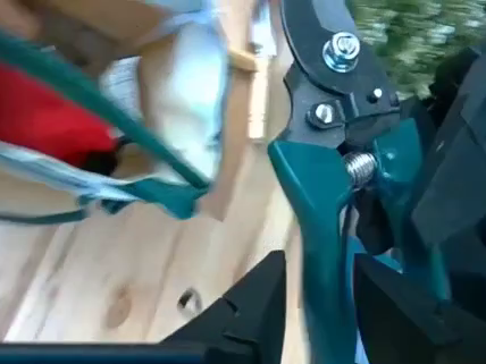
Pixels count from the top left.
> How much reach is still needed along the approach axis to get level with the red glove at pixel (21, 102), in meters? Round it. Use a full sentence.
To be level with the red glove at pixel (21, 102), the gripper must still advance 0.09m.
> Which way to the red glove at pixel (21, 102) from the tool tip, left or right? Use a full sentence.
The red glove at pixel (21, 102) is positioned to the gripper's left.
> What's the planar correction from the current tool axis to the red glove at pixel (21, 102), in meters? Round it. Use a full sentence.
To center the red glove at pixel (21, 102) on the tool axis, the gripper moves 0.14m left and 0.04m up.
